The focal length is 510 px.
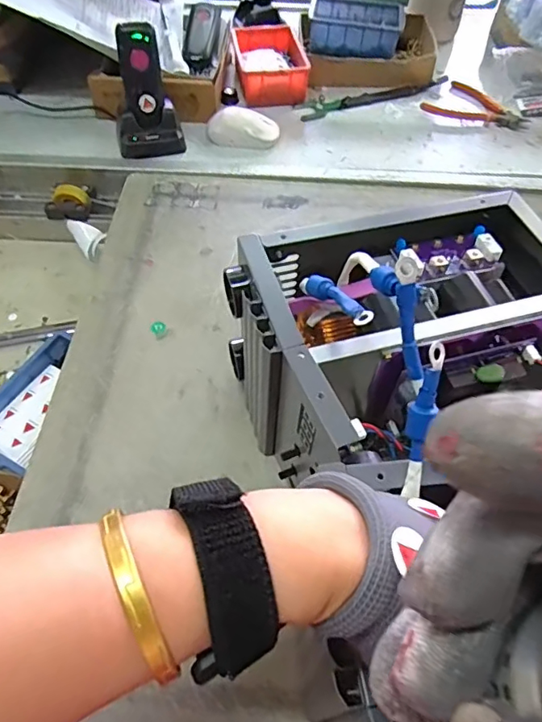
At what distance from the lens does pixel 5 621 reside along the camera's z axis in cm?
13.3

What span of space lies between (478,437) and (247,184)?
24.16 inches

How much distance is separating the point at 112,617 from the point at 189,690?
24.3cm

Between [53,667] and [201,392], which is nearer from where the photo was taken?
[53,667]

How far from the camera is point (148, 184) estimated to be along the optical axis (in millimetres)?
645

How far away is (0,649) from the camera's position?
13.0cm

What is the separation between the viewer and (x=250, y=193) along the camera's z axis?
2.082 feet

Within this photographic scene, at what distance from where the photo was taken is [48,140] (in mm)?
724

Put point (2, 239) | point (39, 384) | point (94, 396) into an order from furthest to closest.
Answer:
point (2, 239) → point (39, 384) → point (94, 396)

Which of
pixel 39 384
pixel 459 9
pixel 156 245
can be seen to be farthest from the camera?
pixel 459 9

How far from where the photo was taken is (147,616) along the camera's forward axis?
148 millimetres

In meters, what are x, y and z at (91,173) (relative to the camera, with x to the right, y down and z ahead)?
(-0.246, -0.258, 0.699)

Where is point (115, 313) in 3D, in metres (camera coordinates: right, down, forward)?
(-0.160, -0.049, 0.524)

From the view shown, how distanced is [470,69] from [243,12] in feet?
1.375

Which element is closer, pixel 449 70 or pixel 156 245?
pixel 156 245

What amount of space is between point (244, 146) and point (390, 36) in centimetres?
30.1

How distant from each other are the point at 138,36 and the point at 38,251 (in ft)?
0.953

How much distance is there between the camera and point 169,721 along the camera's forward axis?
1.083 feet

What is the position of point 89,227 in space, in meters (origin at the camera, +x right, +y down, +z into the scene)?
(-0.237, -0.174, 0.662)

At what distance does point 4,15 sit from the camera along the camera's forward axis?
0.686m

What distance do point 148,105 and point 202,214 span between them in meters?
0.168

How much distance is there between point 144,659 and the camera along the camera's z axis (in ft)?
0.491
